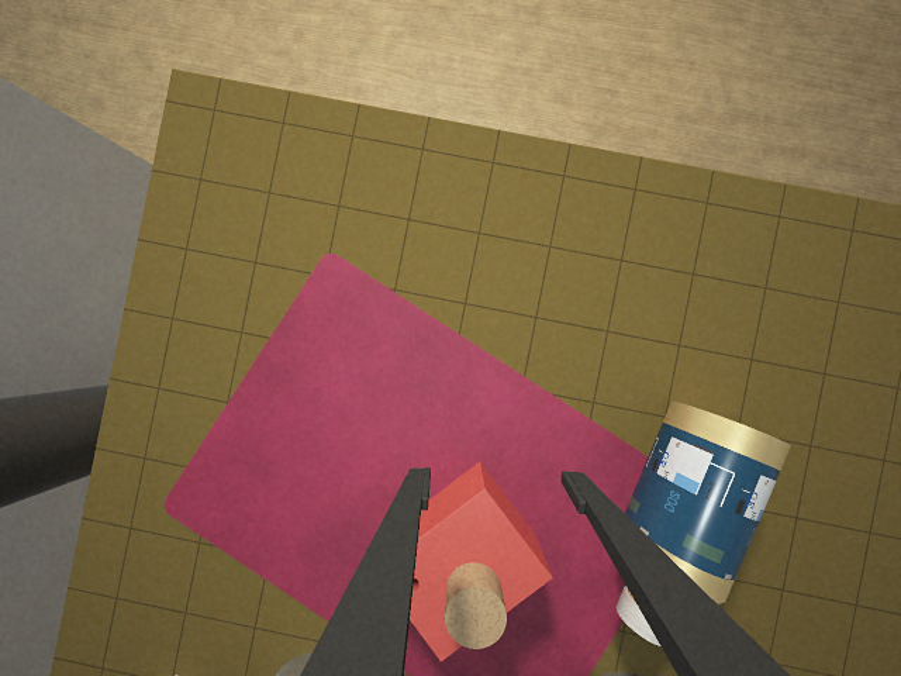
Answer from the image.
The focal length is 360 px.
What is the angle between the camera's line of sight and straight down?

About 1°.

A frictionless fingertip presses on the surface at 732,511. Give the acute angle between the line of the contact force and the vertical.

About 3°.

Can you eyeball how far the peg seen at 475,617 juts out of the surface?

About 0.021 m.

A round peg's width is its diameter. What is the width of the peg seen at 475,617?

About 0.032 m.

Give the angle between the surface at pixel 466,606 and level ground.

About 0°.

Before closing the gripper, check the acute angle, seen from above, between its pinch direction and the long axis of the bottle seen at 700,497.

About 69°.

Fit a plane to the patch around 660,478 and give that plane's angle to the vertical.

About 16°.

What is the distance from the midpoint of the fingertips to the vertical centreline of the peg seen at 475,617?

About 0.091 m.

